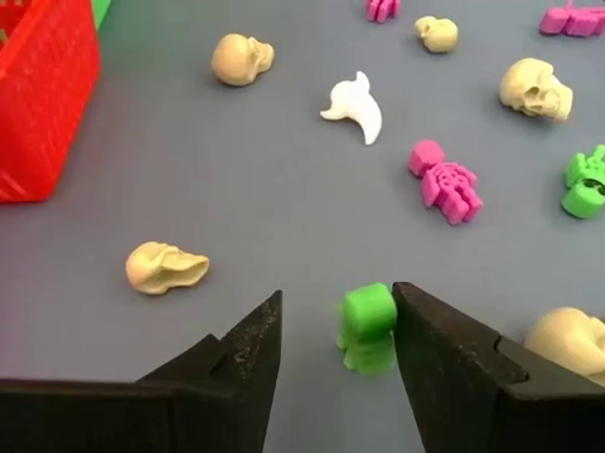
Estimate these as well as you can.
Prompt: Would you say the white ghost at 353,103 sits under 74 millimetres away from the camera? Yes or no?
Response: No.

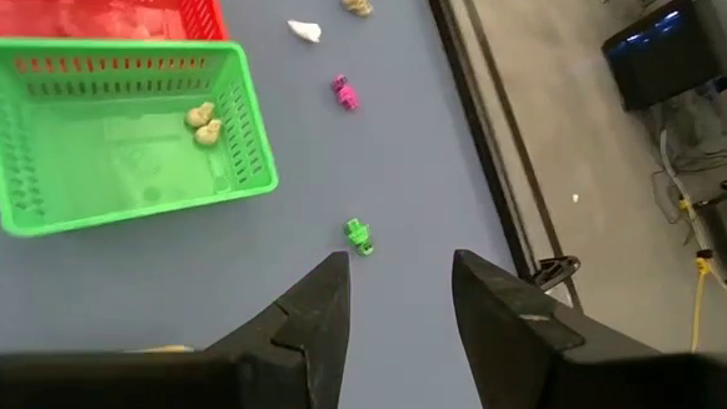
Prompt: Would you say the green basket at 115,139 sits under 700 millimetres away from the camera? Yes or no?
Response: Yes.

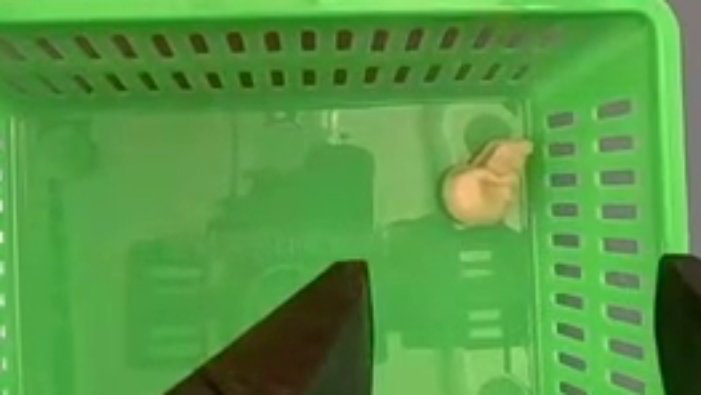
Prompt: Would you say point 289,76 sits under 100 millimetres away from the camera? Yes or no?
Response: No.

